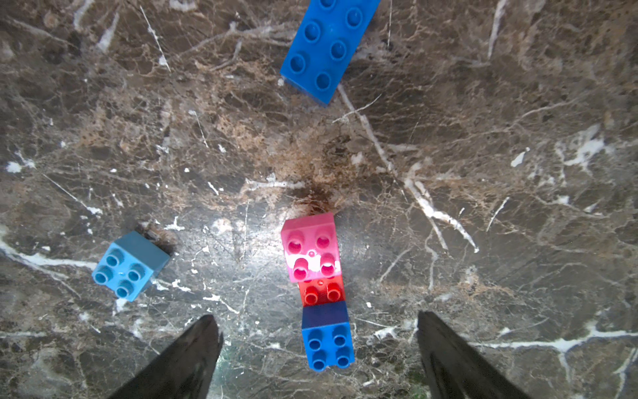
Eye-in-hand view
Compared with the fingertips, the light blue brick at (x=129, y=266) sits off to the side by 13.1 centimeters to the left.
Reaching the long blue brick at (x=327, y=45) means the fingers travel 0.4 centimeters to the right, 10.3 centimeters up and 8.1 centimeters forward.
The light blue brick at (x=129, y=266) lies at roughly 15.4 centimeters from the camera.
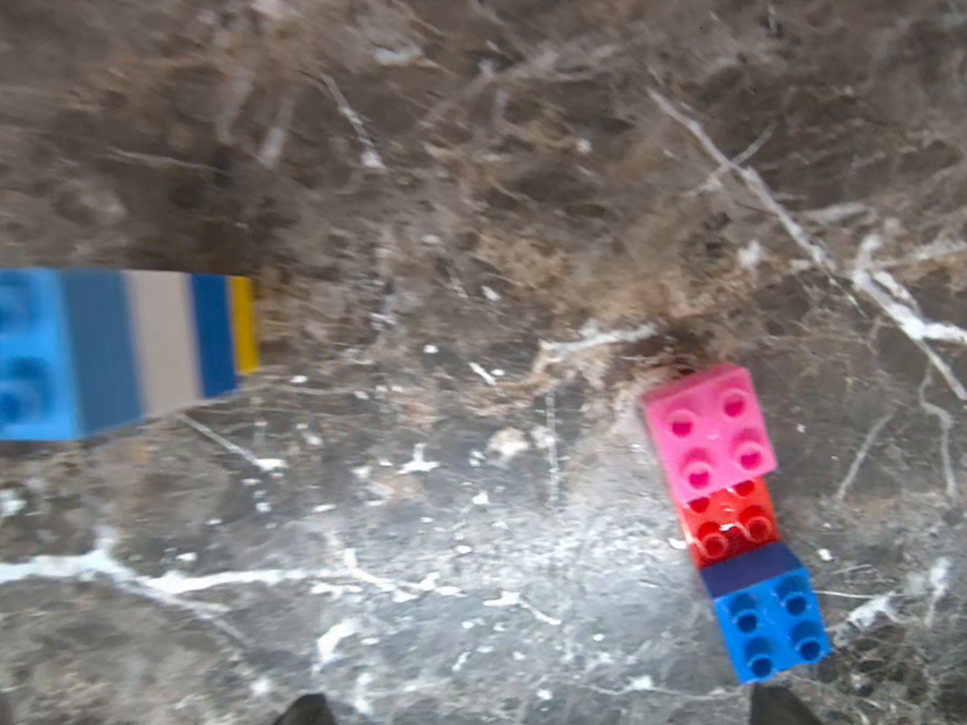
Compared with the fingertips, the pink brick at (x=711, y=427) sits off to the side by 5.0 centimeters to the right.
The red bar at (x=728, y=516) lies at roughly 19.1 centimeters from the camera.
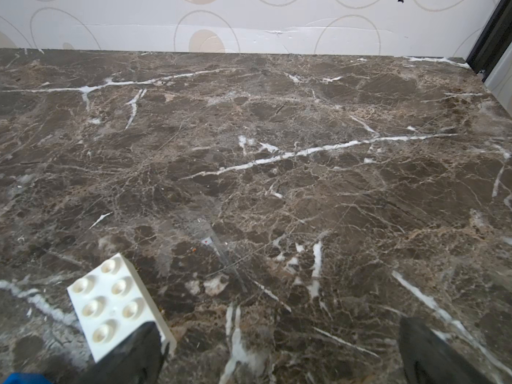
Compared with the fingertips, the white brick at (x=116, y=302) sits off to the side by 9.5 centimeters to the left.
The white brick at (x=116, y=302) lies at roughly 14.1 centimeters from the camera.
